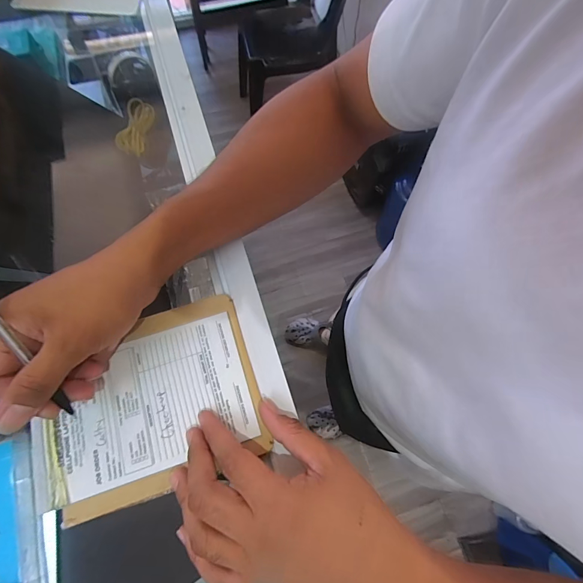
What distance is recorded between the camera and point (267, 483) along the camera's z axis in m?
0.212

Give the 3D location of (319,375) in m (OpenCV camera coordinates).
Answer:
(0.107, 0.321, 1.297)

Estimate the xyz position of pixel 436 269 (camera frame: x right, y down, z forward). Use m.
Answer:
(0.090, -0.014, 0.210)

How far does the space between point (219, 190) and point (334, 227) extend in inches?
50.92

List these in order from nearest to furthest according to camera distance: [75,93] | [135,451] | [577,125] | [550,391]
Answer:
[577,125] < [550,391] < [135,451] < [75,93]

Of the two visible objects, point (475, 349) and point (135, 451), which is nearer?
point (475, 349)

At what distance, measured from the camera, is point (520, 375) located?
168 millimetres

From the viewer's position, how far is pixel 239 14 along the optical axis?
1694mm

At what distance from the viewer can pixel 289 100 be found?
0.297 metres

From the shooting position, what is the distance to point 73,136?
60.5 centimetres

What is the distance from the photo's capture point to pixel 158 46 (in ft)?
1.339

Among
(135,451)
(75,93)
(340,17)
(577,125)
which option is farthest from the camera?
(340,17)

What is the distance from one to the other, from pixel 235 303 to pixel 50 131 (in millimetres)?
535

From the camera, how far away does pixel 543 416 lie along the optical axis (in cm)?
16.1

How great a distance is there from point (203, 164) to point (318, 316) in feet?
3.356

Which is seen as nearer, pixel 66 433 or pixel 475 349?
pixel 475 349

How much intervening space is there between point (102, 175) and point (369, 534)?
2.377 feet

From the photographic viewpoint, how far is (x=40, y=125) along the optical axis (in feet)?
1.842

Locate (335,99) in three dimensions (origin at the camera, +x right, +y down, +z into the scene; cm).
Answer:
(3.8, -16.8, 29.6)

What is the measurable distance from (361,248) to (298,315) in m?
0.423

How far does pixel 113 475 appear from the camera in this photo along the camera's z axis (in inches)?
9.83

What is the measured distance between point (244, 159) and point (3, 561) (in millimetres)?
340
